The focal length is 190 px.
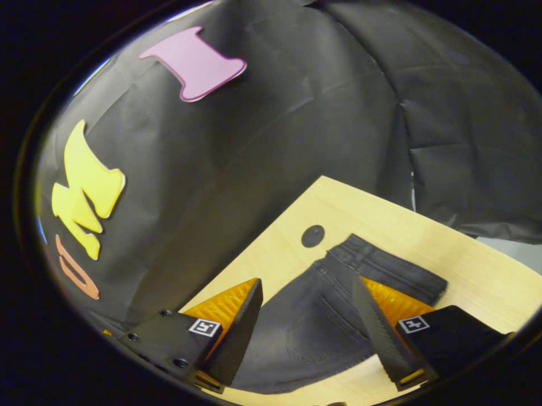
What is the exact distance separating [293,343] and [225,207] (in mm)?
350

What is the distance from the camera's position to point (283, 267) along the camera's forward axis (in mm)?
342

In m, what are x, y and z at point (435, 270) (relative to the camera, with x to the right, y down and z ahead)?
(0.201, 0.099, 0.144)

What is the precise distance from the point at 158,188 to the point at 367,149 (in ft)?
1.913

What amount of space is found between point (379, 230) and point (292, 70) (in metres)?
0.451

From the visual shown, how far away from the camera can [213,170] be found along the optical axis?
38.4cm

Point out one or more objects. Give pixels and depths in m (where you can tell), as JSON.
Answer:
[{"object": "table", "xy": [485, 276]}, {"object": "jeans", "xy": [310, 321], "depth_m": 0.209}]

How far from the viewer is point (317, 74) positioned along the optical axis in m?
0.359

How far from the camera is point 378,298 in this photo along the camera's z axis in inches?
3.42

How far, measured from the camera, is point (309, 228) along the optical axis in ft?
1.227

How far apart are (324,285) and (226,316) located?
19.9 centimetres

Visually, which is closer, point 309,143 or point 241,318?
point 241,318

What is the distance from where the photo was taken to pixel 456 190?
48.4 cm

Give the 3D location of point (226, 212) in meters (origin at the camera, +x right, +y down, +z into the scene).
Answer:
(-0.109, 0.027, 0.438)

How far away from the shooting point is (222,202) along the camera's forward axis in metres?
0.422

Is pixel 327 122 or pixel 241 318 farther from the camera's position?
pixel 327 122

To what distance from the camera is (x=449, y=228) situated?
162mm

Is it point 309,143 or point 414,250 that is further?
point 309,143
